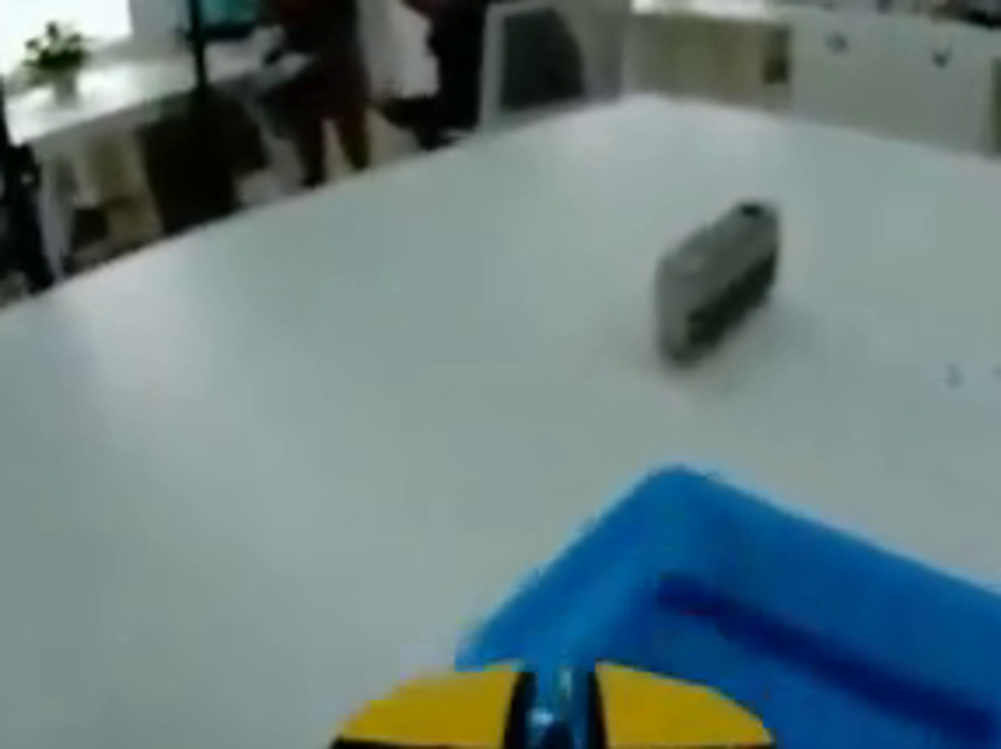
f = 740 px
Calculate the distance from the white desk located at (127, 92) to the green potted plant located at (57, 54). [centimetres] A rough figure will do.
79
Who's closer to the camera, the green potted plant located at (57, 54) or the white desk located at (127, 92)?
white desk
